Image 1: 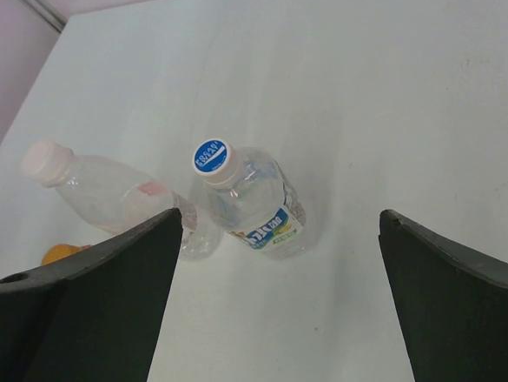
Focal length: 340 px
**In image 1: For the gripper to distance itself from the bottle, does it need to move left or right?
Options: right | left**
right

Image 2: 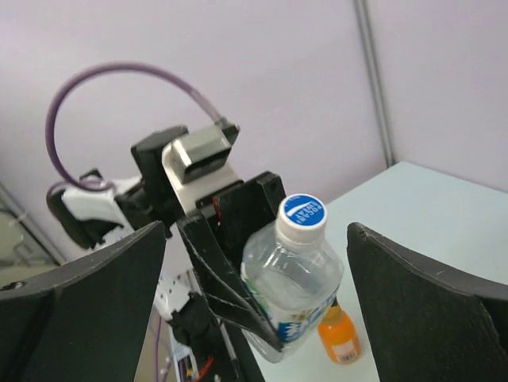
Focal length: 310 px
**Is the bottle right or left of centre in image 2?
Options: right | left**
right

